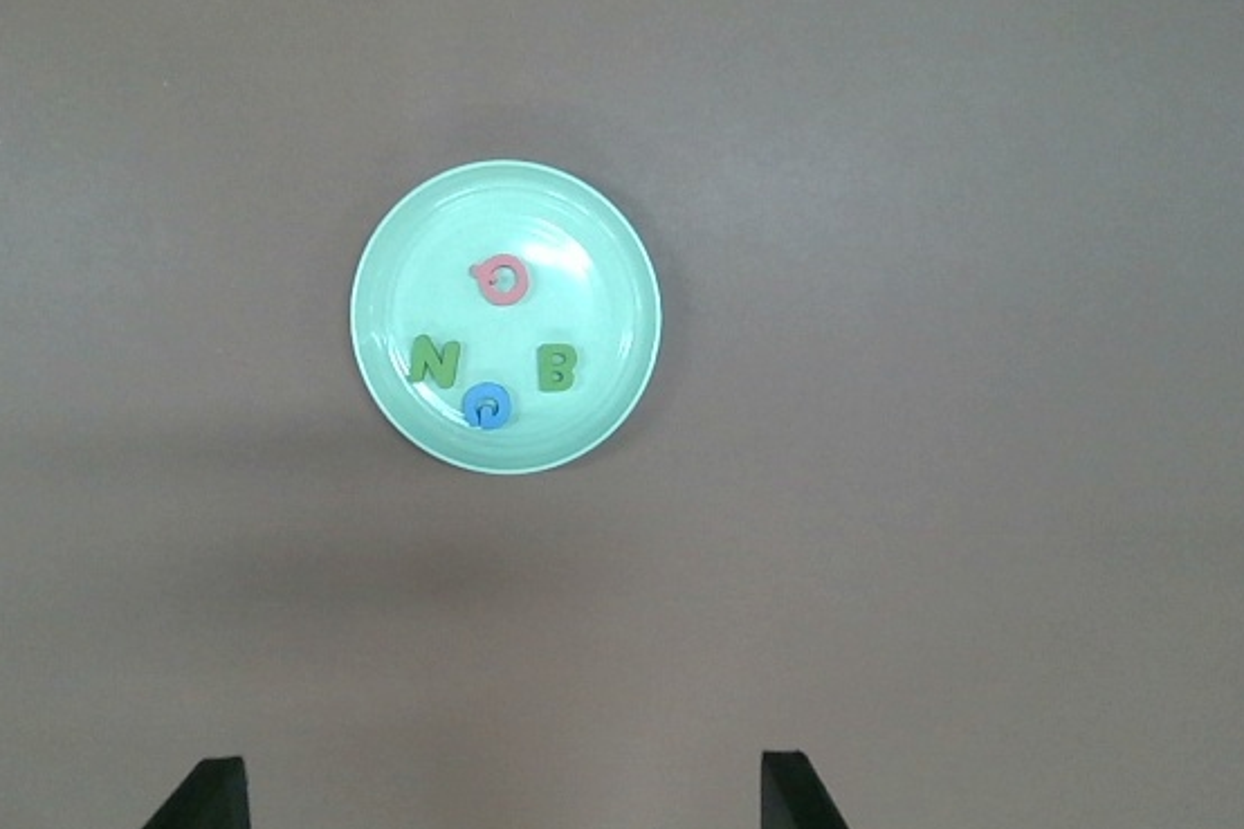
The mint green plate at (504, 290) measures 20 cm across.
